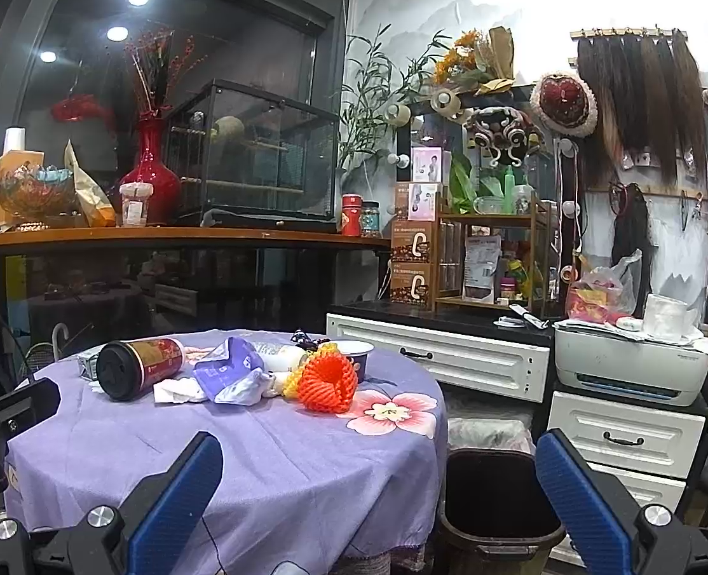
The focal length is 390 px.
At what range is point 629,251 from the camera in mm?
1017

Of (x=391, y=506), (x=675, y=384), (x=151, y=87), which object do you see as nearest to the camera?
(x=391, y=506)

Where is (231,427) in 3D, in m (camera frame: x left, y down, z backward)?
(0.154, 0.170, -0.447)

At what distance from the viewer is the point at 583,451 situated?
82.2 cm

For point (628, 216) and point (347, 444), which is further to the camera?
point (628, 216)

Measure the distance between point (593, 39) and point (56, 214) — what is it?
72.83 inches

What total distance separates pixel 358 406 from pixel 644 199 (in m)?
1.127

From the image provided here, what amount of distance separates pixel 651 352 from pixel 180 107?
1680 millimetres

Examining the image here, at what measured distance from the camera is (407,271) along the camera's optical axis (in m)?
1.496

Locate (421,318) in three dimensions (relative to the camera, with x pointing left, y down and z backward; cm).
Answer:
(-20.4, 9.3, -116.4)

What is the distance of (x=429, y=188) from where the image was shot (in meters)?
1.431

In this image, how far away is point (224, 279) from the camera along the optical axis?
237.0cm

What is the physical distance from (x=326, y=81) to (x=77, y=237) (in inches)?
61.59

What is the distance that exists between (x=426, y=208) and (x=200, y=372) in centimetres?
108.4

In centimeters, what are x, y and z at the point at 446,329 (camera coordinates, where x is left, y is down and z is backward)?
(-26.7, 12.0, -110.6)

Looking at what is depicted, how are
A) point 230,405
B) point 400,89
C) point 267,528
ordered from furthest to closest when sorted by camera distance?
point 400,89 → point 230,405 → point 267,528

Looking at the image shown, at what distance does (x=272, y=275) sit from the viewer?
2069mm

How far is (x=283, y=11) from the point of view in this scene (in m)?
1.662

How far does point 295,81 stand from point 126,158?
100.7 cm

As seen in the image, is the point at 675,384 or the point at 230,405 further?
the point at 675,384

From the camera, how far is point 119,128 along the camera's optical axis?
4.321 feet

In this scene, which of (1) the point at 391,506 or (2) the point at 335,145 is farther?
(2) the point at 335,145

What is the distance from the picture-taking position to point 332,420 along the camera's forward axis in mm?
485
